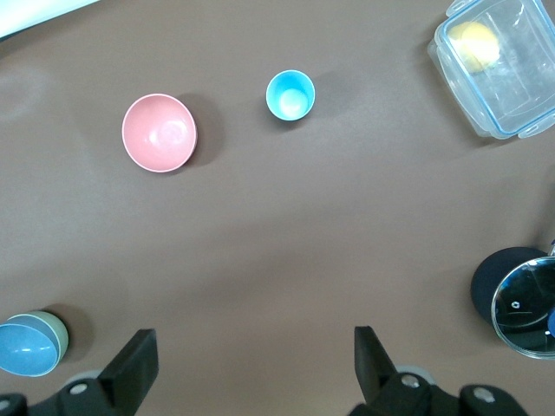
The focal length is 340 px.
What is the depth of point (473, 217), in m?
0.600
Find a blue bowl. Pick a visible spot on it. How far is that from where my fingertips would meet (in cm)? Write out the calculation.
Where the fingertips would meet: at (257, 331), depth ≈ 16.4 cm
Blue bowl: at (290, 93), depth ≈ 59.5 cm
Ahead = object depth − fingertip depth = 59.5 − 16.4 = 43.1 cm
Right of the fingertips ≈ 2.9 cm
Down from the fingertips ≈ -26.6 cm
Distance = √(ahead² + right² + down²) = √(43.1² + 2.9² + (-26.6)²) = 50.7 cm
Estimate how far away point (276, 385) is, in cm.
68.8
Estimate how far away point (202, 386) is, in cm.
70.7
